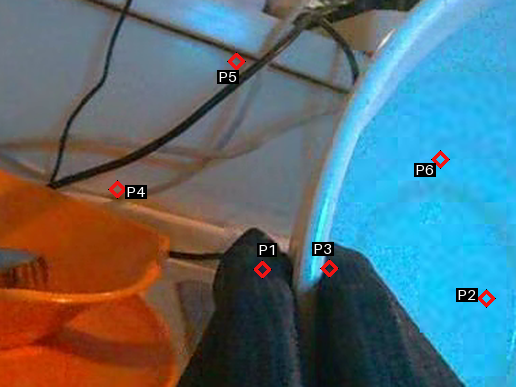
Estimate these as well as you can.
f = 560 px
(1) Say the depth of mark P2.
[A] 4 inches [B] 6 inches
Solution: B
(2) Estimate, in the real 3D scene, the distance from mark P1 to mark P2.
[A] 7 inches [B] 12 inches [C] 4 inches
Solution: C
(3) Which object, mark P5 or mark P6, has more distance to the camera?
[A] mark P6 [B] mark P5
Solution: B
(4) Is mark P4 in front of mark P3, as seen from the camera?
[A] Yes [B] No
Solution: B
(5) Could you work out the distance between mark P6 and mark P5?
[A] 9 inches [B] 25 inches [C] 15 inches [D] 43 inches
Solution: C
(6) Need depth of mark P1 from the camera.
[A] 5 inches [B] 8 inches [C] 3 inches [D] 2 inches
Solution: C
